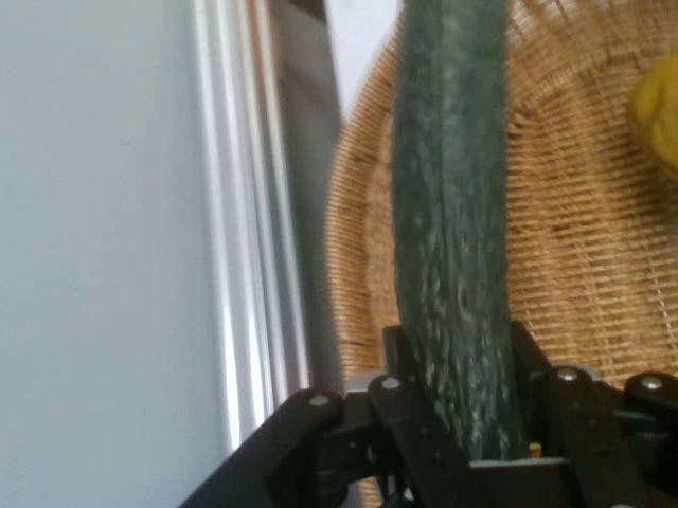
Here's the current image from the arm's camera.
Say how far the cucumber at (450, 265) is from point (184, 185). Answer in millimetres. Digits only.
485
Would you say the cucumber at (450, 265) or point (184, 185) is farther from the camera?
point (184, 185)
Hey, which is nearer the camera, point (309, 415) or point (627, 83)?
point (309, 415)
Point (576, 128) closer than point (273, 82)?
Yes.
